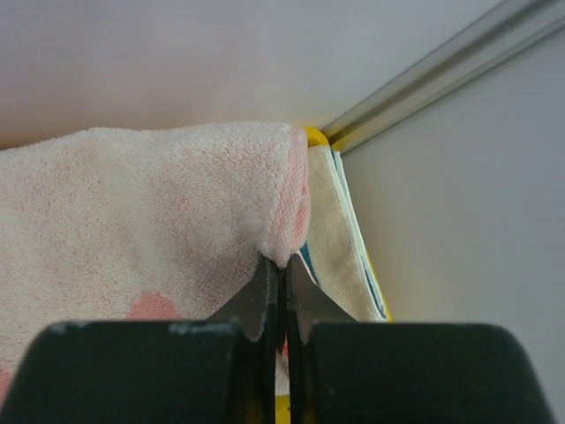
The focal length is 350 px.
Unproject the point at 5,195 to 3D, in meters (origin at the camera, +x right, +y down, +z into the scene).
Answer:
(-0.124, -0.009, 0.151)

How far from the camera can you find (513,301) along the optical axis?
26.6 centimetres

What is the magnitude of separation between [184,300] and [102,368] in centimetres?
12.1

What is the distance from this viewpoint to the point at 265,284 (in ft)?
0.344

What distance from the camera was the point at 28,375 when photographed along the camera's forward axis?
31mm

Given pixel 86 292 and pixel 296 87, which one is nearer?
pixel 86 292

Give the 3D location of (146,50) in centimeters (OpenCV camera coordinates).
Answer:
(-6.3, -7.4, 15.4)

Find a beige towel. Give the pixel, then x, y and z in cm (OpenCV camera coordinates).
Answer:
(331, 239), at (4.2, 2.2, 32.0)

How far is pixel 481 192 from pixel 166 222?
237 millimetres

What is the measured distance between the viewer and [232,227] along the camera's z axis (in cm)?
13.8

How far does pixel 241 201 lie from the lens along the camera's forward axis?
13.5cm

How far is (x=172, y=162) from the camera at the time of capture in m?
0.142

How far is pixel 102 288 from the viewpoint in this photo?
149 mm

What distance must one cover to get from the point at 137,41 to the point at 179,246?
0.294ft

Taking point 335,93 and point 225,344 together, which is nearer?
point 225,344

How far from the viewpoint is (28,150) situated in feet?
0.508

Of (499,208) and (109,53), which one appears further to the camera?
(499,208)

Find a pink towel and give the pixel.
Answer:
(132, 213)

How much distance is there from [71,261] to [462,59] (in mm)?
271
